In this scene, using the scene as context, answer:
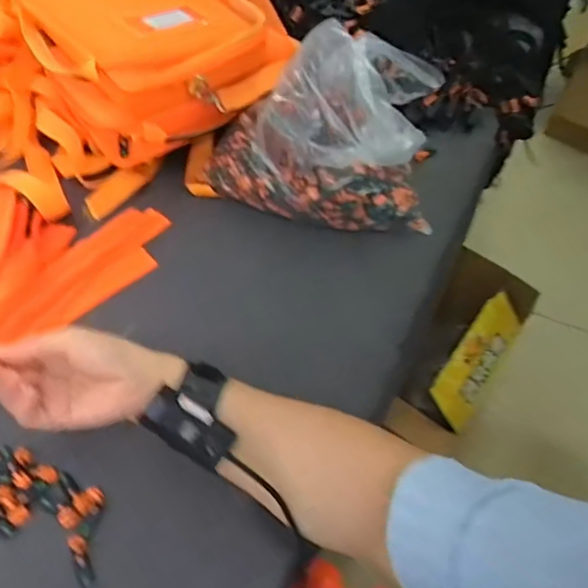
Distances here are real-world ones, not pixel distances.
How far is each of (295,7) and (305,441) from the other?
0.564 metres

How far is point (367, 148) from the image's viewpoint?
1.754ft

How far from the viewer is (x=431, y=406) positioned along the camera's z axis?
1.110 metres

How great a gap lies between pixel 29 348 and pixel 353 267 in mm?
370

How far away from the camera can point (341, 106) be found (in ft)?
1.701

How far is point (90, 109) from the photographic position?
0.597 meters

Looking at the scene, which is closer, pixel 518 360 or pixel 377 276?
pixel 377 276

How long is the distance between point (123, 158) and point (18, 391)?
306mm

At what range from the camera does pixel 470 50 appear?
31.76 inches

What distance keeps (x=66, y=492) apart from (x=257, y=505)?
0.159 m

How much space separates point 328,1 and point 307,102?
0.880ft

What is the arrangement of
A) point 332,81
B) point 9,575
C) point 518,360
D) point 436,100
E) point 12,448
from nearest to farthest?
point 9,575
point 12,448
point 332,81
point 436,100
point 518,360

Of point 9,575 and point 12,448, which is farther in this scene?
point 12,448

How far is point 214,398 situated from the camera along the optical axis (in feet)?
1.437

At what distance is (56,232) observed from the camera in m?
0.601

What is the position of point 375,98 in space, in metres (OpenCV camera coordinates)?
(0.072, -0.173, 0.499)

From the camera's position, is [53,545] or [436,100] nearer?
[53,545]

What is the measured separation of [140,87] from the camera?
1.834 feet

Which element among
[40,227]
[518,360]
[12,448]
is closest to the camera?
[12,448]

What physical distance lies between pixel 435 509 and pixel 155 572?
0.729ft

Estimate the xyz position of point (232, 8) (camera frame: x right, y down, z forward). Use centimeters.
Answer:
(-6.7, -31.0, 60.6)

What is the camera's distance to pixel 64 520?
44.3cm

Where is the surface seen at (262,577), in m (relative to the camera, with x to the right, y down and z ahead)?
(-0.025, 0.222, 0.439)
